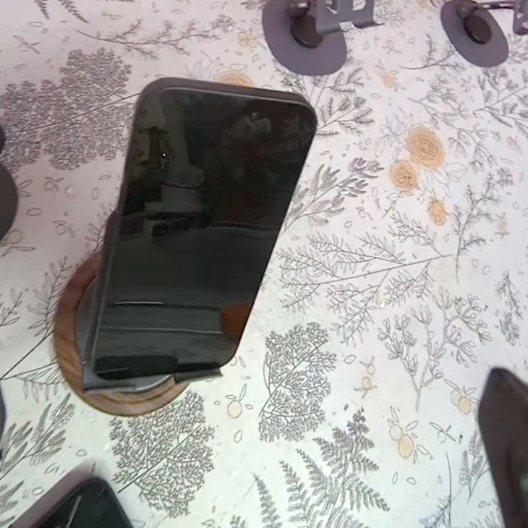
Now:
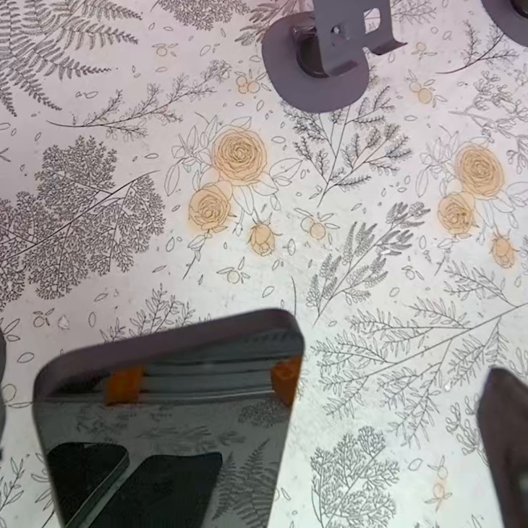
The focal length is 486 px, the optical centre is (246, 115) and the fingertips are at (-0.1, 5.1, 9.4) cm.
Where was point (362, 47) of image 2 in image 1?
[347, 21]
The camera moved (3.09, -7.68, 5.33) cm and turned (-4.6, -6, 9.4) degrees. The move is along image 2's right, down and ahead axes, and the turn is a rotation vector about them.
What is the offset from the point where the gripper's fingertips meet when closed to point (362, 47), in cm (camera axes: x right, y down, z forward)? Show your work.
Same point in image 1: (347, 21)
Lens distortion: small
Corrected for the turn = (347, 21) rotated by (4.6, 6, -9.4) degrees = (383, -44)
Parallax in y = -44 − 47 = -91 px
Pixels from centre = -44 − 115 = -159 px
Depth = (focal length × move down − pixels from centre × move ahead) ÷ parallax = (486 × (-7.68) − (-159) × 5.33) ÷ (-91) = (-3732.48 − (-847.47)) ÷ (-91) = -2885.01 ÷ (-91) = 31.7 cm
Right of the camera ≈ 7.5 cm
Down from the camera ≈ -4.1 cm
Offset = (right, down, depth) − fingertips = (7.5, -4.1, 31.7) − (-0.1, 5.1, 9.4) = (7.6, -9.2, 22.3) cm
Between the fingers? no
